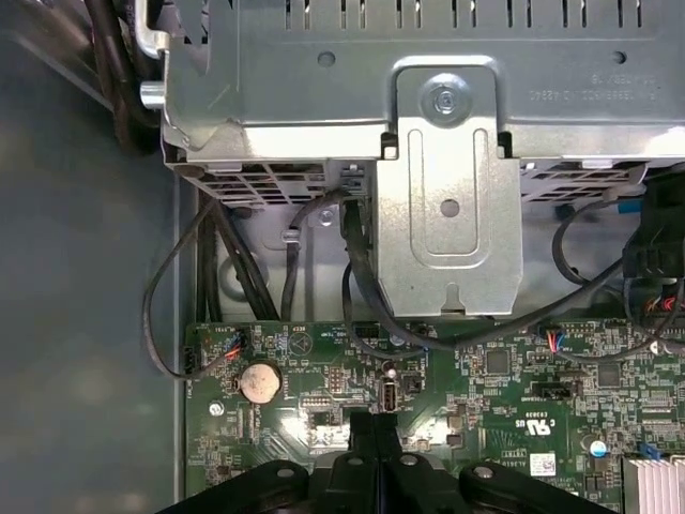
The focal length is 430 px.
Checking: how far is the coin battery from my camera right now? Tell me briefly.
Looks like 0.214 m.
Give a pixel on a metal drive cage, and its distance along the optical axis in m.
(444, 161), 0.142 m
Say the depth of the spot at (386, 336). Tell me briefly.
Its depth is about 0.220 m.
